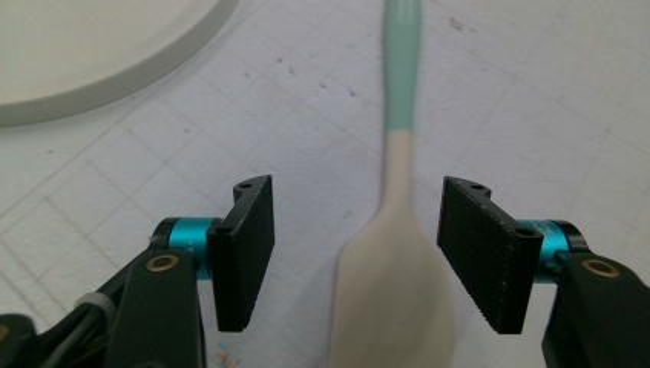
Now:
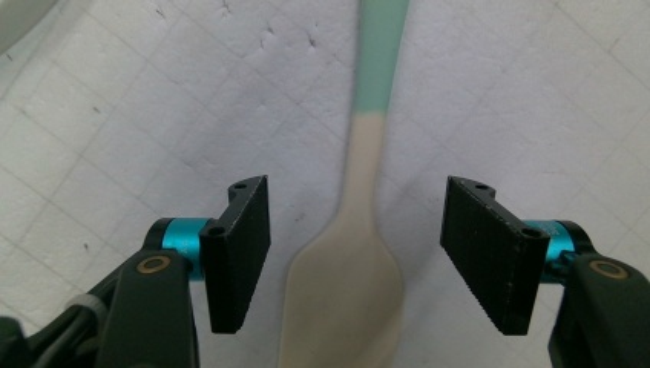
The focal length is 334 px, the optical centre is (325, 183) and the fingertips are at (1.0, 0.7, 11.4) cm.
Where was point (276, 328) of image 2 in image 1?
[326, 325]
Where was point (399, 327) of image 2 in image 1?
[451, 318]
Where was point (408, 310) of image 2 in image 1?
[457, 300]
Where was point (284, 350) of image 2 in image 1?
[335, 350]
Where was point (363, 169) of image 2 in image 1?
[398, 173]
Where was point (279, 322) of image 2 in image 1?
[329, 318]
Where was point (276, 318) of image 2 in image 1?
[326, 313]
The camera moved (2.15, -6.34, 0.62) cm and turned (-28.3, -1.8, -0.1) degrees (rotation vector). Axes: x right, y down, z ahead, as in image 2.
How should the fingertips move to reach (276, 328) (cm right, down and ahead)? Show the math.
Match in image 1: (326, 325)
Lens distortion: small
Corrected for the turn = (326, 325) rotated by (28.3, 1.8, 0.1) degrees = (336, 152)
Parallax in y = 152 - 328 = -176 px
Pixels from centre = 152 - 183 = -31 px
Depth = (focal length × move down - pixels from centre × move ahead) / parallax = (334 × (-6.34) - (-31) × 0.62) / (-176) = (-2117.56 - (-19.22)) / (-176) = -2098.34 / (-176) = 11.9 cm
Right of the camera = (x - centre x) × depth / focal length = (276 - 325) × 11.9 / 334 = -1.7 cm
Down from the camera = (y - centre y) × depth / focal length = (328 - 183) × 11.9 / 334 = 5.2 cm
From the fingertips = (right, down, depth) - fingertips = (-1.7, 5.2, 11.9) - (1.0, 0.7, 11.4) = (-2.7, 4.5, 0.5) cm
Is that point where the fingertips would close? no
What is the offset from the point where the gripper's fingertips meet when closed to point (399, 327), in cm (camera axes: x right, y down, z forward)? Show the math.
Match in image 1: (451, 318)
Lens distortion: small
Corrected for the turn = (451, 318) rotated by (28.3, 1.8, 0.1) degrees = (454, 147)
Parallax in y = 147 - 327 = -180 px
Pixels from centre = 147 - 183 = -36 px
Depth = (focal length × move down - pixels from centre × move ahead) / parallax = (334 × (-6.34) - (-36) × 0.62) / (-180) = (-2117.56 - (-22.32)) / (-180) = -2095.24 / (-180) = 11.6 cm
Right of the camera = (x - centre x) × depth / focal length = (399 - 325) × 11.6 / 334 = 2.6 cm
Down from the camera = (y - centre y) × depth / focal length = (327 - 183) × 11.6 / 334 = 5.0 cm
From the fingertips = (right, down, depth) - fingertips = (2.6, 5.0, 11.6) - (1.0, 0.7, 11.4) = (1.6, 4.3, 0.2) cm
Is that point where the fingertips would close? no
